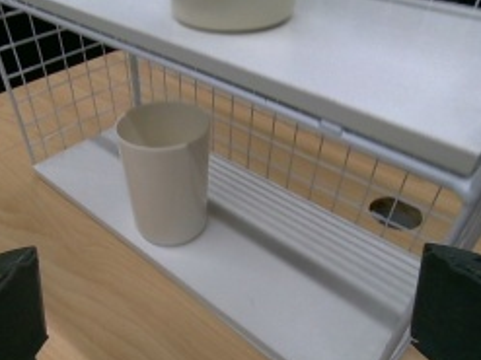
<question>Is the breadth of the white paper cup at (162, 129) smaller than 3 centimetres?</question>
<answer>no</answer>
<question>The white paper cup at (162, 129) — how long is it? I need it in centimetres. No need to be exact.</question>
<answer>about 12 centimetres</answer>
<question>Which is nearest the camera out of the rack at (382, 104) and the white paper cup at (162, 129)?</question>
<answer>the rack</answer>
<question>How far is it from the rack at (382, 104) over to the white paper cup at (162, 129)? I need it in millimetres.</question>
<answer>about 213 millimetres</answer>
